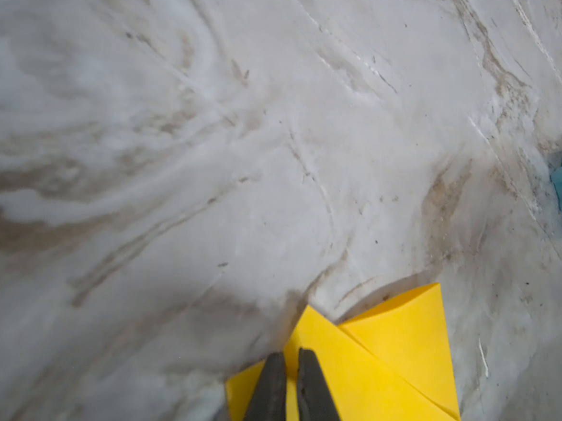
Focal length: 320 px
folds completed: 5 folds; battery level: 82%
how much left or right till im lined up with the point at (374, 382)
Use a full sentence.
The left/right displacement of the point at (374, 382) relative to the tool tip is 3.1 cm to the right.

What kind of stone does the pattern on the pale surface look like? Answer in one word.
Marble

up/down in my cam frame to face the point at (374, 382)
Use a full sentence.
For pointing at the point at (374, 382), the required shift in the wrist image is down.

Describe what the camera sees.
A yellow folded item that looks like paper lies on a pale surface with brown and grey streaks. The dark tips of a gripper reach in from the bottom edge, over the yellow item. A bit of something blue shows at the right edge.

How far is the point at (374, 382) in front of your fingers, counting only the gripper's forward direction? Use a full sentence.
In the gripper's forward direction, the gap from the tips to the point at (374, 382) measures 1.1 cm.

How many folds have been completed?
5 folds have been completed.

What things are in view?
A yellow folded item, dark gripper tips and part of something blue are in view on a streaked surface.

